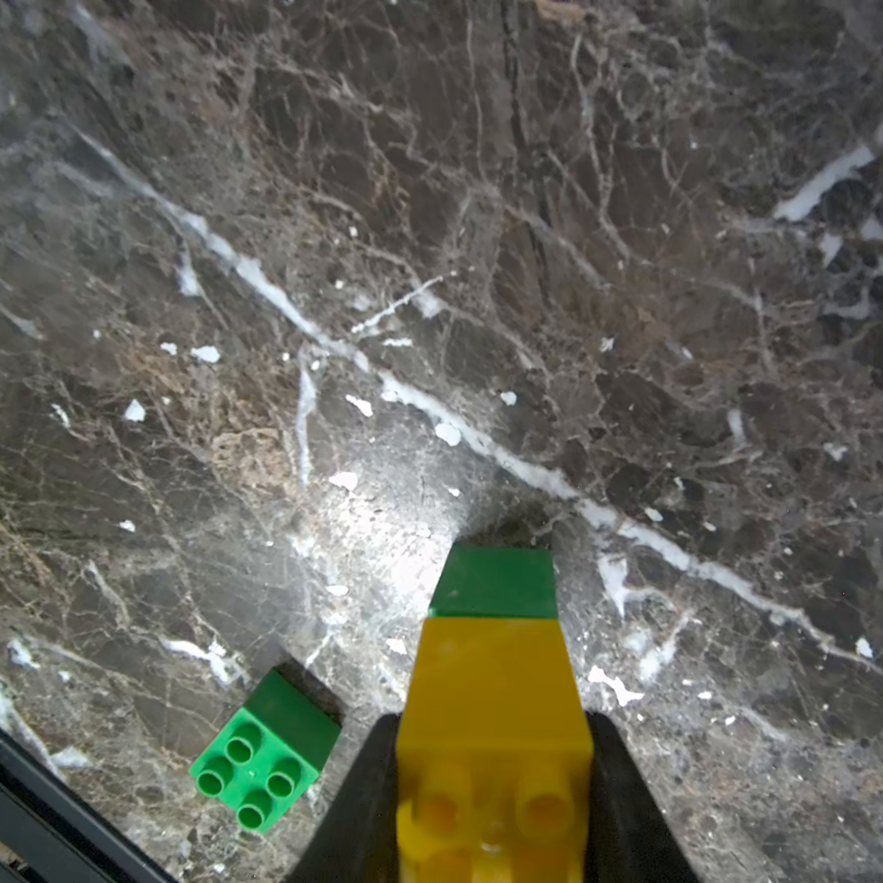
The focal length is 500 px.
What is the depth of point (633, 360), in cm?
14.2
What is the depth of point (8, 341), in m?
0.155
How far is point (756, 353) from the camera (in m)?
0.139
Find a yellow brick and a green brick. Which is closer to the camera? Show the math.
Yellow brick: pixel (496, 737), depth ≈ 8.0 cm
Green brick: pixel (266, 756), depth ≈ 15.6 cm
Comparison: 8.0 < 15.6
Closer: yellow brick
